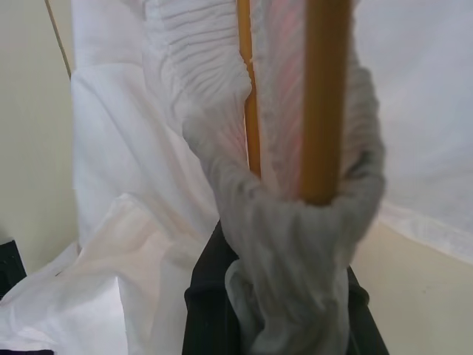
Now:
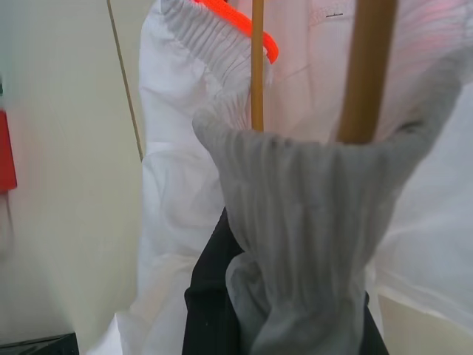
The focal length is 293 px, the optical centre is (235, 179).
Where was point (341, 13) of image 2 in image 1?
out of view
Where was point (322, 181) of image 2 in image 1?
moved
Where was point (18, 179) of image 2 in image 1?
out of view
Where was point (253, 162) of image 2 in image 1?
moved
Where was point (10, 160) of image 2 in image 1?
out of view
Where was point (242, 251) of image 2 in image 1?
on the gripper
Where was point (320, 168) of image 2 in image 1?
moved
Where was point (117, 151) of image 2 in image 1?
[24, 22]
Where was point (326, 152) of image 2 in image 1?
moved
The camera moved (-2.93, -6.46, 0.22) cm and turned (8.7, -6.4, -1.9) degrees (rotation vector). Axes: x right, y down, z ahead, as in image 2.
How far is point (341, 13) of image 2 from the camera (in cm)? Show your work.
Same point in image 1: out of view, so can't triangulate
Estimated depth ≈ 15.4 cm
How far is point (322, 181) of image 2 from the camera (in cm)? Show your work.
Same point in image 1: it moved, so can't triangulate
Estimated depth ≈ 8.0 cm
